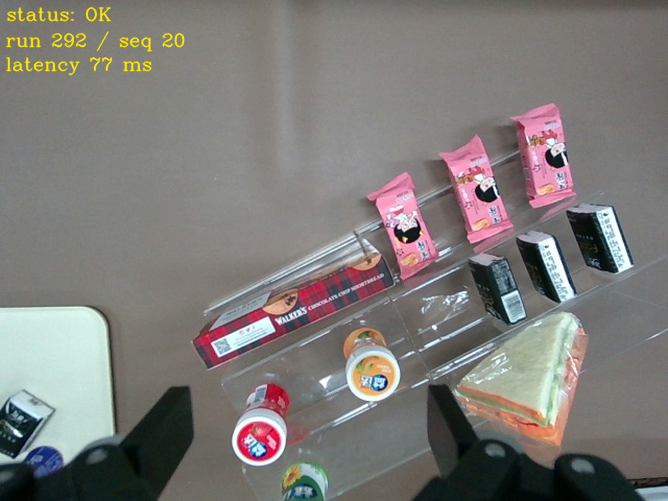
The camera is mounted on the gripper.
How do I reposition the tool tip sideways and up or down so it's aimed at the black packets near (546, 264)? Right: 23.3 centimeters, then up: 0.3 centimeters
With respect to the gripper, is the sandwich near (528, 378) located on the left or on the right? Right
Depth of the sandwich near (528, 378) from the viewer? About 35.8 centimeters
